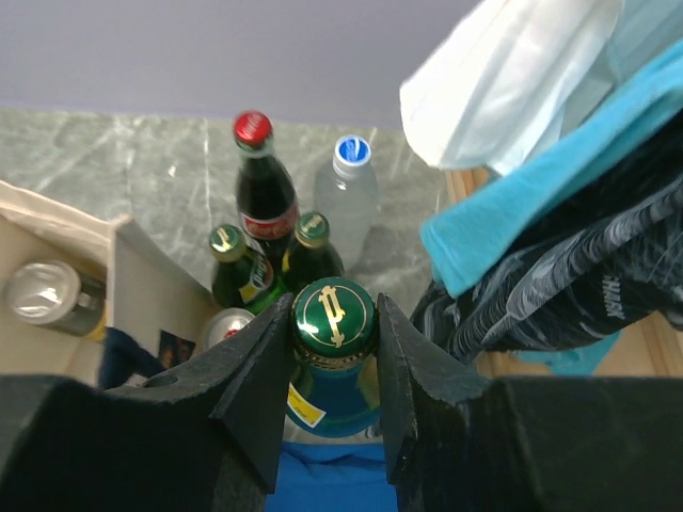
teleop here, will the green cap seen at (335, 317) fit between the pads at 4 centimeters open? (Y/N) Y.
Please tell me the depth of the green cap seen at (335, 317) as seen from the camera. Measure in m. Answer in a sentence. Looking through the camera, the green cap seen at (335, 317) is about 0.126 meters away.
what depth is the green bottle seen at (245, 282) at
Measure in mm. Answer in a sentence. Seen from the camera, the green bottle seen at (245, 282) lies at a depth of 375 millimeters.
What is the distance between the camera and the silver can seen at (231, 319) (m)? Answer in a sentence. The camera is separated from the silver can seen at (231, 319) by 0.357 meters.
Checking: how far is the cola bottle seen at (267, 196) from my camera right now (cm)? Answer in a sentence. The camera is separated from the cola bottle seen at (267, 196) by 36.0 centimeters.
